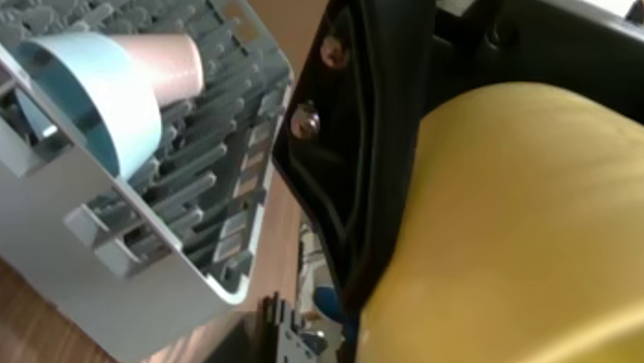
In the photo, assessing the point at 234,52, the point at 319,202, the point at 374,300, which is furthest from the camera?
the point at 234,52

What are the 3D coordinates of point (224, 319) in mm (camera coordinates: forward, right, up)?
(607, -94, -134)

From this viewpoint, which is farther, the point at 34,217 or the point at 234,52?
the point at 234,52

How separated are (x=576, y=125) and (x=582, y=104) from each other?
0.019 meters

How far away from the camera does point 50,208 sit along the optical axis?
39.3 cm

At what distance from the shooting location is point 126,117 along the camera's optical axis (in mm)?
381

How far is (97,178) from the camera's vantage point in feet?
1.254

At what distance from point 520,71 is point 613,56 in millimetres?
23

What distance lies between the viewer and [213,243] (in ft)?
1.669

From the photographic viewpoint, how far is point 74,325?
44.2 cm

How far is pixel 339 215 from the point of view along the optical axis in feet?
0.381

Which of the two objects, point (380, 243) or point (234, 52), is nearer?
point (380, 243)

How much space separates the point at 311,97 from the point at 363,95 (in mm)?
35

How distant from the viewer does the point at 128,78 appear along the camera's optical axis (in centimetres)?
39.0

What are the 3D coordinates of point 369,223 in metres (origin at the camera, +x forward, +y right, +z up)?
(0.099, 0.008, -0.007)

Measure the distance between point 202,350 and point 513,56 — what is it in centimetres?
47.4

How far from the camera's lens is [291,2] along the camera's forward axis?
0.830m

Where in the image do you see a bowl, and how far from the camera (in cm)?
(97, 97), 36.3 cm
